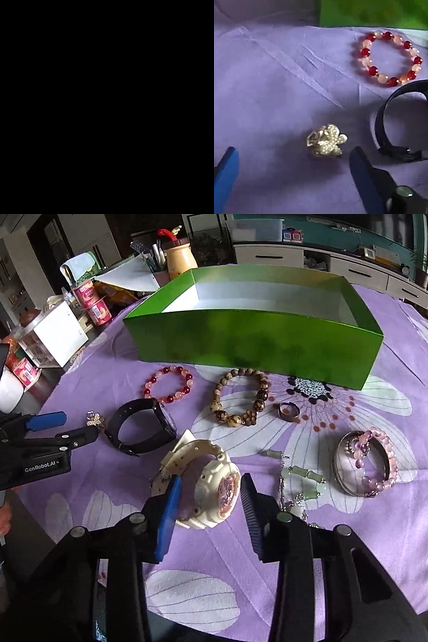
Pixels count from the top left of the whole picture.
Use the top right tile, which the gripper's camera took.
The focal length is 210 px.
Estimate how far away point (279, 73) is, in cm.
16.2
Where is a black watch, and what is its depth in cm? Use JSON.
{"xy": [418, 116], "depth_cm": 14.0}
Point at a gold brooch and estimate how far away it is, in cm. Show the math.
Position in the image: (325, 141)
Opposite edges: (315, 130), (340, 155)
Size in pixels = √((340 - 315)² + (155 - 130)²) = 35 px
True size ≈ 2.2 cm
Depth = focal length × true size / size in pixels = 210 × 2.2 / 35 = 13.2 cm
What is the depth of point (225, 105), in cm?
15.2
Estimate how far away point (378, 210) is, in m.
0.071
